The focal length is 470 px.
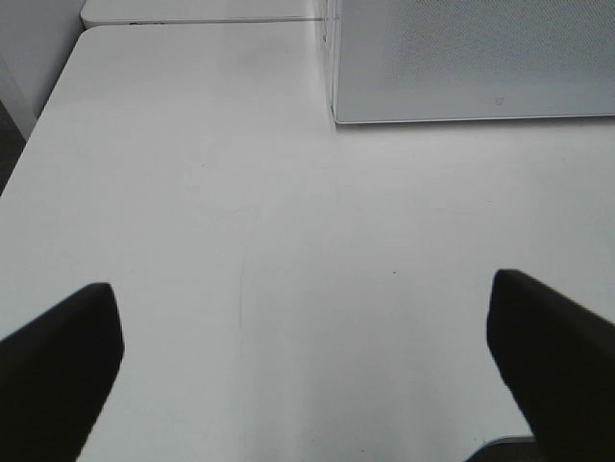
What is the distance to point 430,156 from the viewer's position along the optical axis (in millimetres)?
504

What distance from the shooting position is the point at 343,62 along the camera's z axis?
46.1cm

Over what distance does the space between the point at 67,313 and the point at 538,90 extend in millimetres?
514

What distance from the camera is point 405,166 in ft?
1.629

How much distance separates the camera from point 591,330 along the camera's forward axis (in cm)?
8.8

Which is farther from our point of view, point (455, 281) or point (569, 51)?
point (569, 51)

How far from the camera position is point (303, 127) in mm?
539

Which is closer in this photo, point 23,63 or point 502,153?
point 502,153

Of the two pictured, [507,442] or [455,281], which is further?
[455,281]

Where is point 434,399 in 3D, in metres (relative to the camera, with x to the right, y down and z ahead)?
(0.093, 0.136, 0.344)

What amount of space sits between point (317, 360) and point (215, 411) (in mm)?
82

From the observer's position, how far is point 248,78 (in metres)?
0.603

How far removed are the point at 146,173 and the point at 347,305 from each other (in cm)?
25.4

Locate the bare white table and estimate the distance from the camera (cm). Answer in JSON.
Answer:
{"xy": [241, 220], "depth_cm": 45.3}

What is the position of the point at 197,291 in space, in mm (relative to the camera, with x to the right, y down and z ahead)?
(-92, 69, 404)

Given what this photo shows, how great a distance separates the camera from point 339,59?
460 millimetres

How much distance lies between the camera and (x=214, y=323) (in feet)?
1.262

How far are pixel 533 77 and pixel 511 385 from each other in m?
0.448
